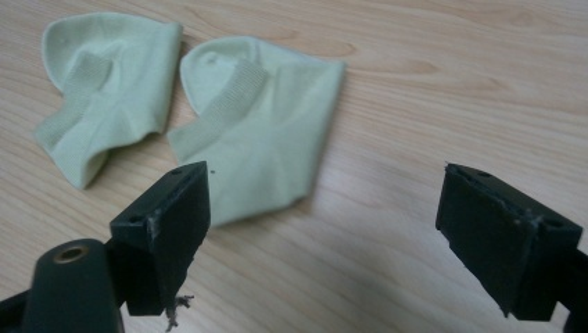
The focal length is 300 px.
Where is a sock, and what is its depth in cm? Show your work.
Position in the image: (262, 89)
Opposite edges: (195, 121), (320, 154)
Apparent size = sqrt((320 - 195)^2 + (154 - 121)^2) = 129 px
Physical size ≈ 7.4 cm
Distance from the camera = focal length * physical size / apparent size = 300 * 7.4 / 129 = 17.2 cm
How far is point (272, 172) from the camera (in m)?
0.150
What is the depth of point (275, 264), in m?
0.134
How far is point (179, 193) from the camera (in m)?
0.077
